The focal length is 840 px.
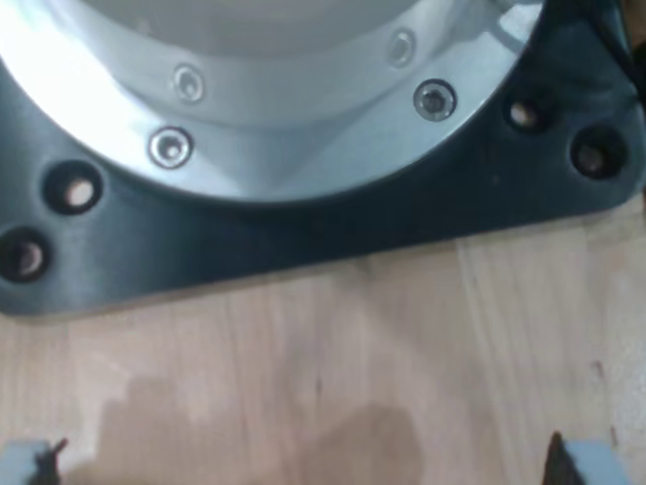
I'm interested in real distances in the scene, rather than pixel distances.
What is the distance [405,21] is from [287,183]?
63 millimetres

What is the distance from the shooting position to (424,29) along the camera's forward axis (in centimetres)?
10.9

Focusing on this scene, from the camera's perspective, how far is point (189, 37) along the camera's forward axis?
0.098 metres

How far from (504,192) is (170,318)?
7.6 centimetres

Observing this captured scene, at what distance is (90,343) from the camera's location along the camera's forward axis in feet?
0.580

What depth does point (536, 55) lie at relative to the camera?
16.8 centimetres

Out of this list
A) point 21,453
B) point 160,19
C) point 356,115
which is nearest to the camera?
point 160,19

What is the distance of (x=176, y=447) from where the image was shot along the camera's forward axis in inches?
6.88

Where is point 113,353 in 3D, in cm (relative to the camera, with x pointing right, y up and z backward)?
(-4.4, -2.3, -17.7)

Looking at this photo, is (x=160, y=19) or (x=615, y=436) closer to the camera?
(x=160, y=19)

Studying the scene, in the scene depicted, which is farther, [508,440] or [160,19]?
[508,440]

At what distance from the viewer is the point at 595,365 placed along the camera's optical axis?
0.179 m

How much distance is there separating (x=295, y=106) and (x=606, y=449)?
0.066m

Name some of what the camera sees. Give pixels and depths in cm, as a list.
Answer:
- round metal flange [270,65]: 10.6 cm
- black base plate [298,223]: 16.5 cm

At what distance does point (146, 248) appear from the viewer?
17.5cm

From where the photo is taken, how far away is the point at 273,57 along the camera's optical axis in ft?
0.338

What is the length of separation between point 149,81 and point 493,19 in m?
0.054

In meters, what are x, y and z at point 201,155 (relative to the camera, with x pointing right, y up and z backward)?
(-0.023, 0.017, -0.159)
